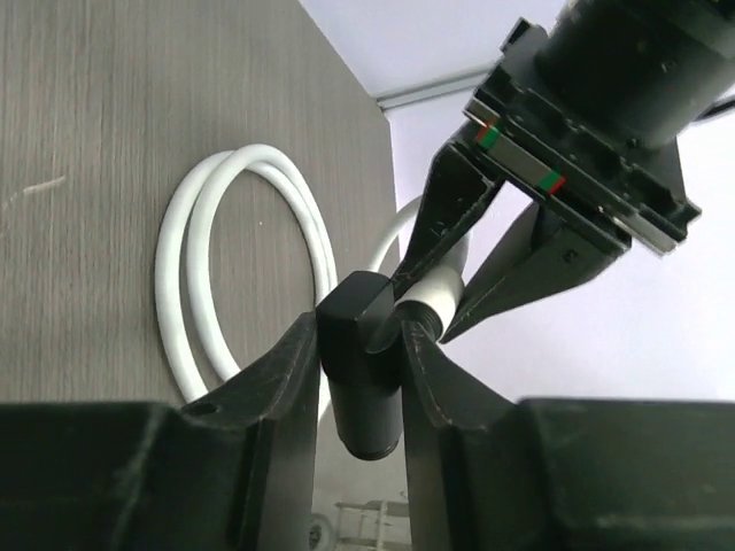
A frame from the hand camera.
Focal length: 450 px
Which is further into the scene, the surface at (7, 251) or the surface at (116, 60)?
=> Between the surface at (116, 60) and the surface at (7, 251), the one that lies farther from the camera is the surface at (116, 60).
Depth reading at the surface at (332, 48) in centimeters?
=> The camera is separated from the surface at (332, 48) by 60.5cm.
Which is farther out, the surface at (617, 362) or the surface at (59, 214)?
=> Measured from the camera, the farther of the surface at (617, 362) and the surface at (59, 214) is the surface at (617, 362).
Where along the depth axis is the surface at (106, 324), counting from the camera in centimeters?
=> In this image, the depth of the surface at (106, 324) is roughly 24.4cm.
How far is the surface at (113, 354) from where the picture was taken in centimeters?
=> In this image, the depth of the surface at (113, 354) is roughly 24.7cm.
